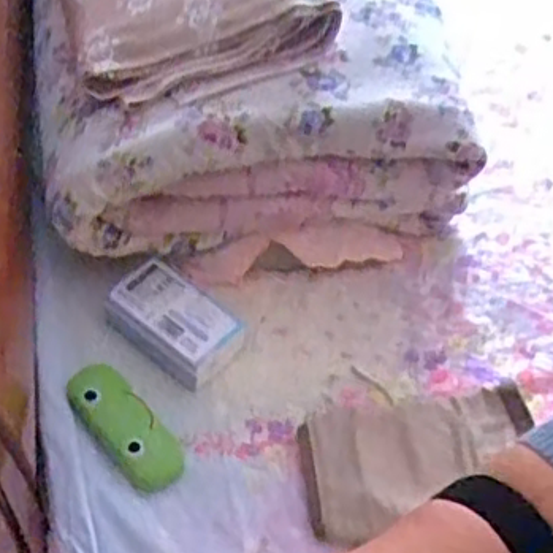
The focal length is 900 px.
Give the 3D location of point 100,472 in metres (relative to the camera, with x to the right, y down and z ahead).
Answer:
(-0.183, 0.204, 0.916)

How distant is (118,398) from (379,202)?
0.383 meters

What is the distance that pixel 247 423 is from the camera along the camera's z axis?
989 mm

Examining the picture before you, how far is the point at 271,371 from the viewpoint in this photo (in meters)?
1.037

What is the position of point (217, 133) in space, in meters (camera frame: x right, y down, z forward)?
(-0.063, -0.152, 0.957)

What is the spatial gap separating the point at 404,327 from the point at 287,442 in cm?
22.6

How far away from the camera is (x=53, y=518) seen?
87.3cm

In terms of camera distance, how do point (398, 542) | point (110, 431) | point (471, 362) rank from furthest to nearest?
point (471, 362)
point (110, 431)
point (398, 542)

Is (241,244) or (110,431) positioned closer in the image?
(110,431)

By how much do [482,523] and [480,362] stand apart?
28.96 inches

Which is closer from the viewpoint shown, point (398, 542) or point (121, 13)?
point (398, 542)

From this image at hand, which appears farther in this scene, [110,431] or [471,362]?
[471,362]

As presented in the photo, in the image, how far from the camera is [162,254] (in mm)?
1059

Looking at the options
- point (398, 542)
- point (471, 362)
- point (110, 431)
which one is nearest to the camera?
point (398, 542)

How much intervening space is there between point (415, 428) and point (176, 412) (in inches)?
10.26

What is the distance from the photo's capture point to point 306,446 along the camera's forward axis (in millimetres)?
960

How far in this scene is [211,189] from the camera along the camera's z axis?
1.009 meters

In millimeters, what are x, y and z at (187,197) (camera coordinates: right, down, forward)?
(-101, -90, 1016)

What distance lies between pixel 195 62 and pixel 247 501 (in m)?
0.482

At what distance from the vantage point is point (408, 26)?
1066 mm

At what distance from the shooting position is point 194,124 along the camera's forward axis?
963 millimetres

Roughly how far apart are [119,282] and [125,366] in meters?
0.099

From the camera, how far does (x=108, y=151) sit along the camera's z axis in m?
0.971
